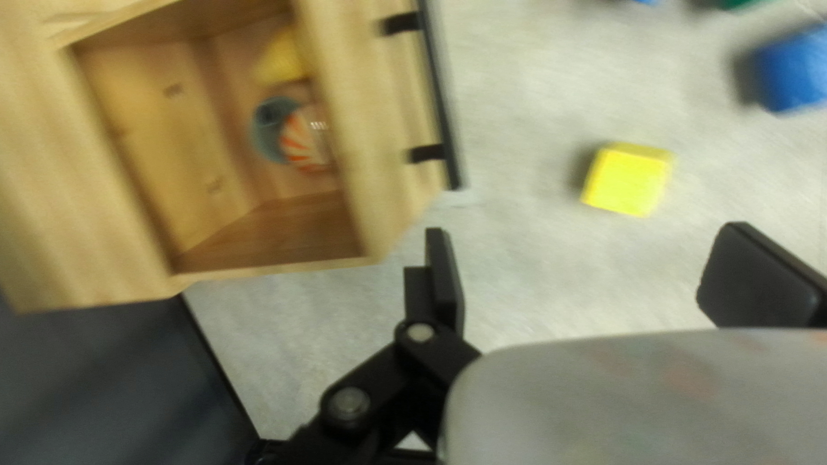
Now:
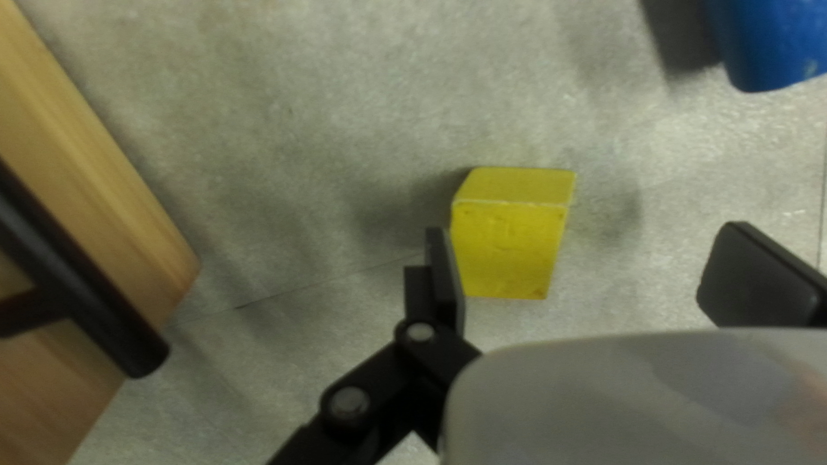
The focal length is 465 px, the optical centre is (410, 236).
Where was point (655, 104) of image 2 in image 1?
[727, 120]
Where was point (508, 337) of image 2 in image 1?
[615, 256]
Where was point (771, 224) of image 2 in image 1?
[796, 204]
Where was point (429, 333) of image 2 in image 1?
on the gripper
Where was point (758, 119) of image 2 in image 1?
[789, 136]
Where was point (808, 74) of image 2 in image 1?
[799, 106]
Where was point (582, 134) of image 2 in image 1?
[682, 131]
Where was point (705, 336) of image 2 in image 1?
on the gripper
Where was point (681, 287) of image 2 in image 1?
hidden
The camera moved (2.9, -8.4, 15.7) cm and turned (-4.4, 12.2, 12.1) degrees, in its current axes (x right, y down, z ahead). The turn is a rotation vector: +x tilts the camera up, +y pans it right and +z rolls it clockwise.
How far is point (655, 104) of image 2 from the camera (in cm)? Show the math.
In image 1: (727, 120)
Lens distortion: small
Without the rotation = (727, 120) rotated by (4.4, -12.2, -12.1) degrees = (574, 46)
Parallax in x = 574 - 655 = -81 px
Pixels from centre = 574 - 410 = 164 px
Depth = (focal length * move right - pixels from centre * move ahead) / parallax = (465 * 2.9 - 164 * 15.7) / (-81) = (1348.5 - 2574.8) / (-81) = -1226.3 / (-81) = 15.1 cm
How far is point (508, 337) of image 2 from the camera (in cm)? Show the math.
In image 1: (615, 256)
Lens distortion: small
Without the rotation = (615, 256) rotated by (4.4, -12.2, -12.1) degrees = (502, 190)
Parallax in y = 190 - 337 = -147 px
Pixels from centre = 190 - 236 = -46 px
Depth = (focal length * move down - pixels from centre * move ahead) / parallax = (465 * (-8.4) - (-46) * 15.7) / (-147) = (-3906 - (-722.2)) / (-147) = -3183.8 / (-147) = 21.7 cm
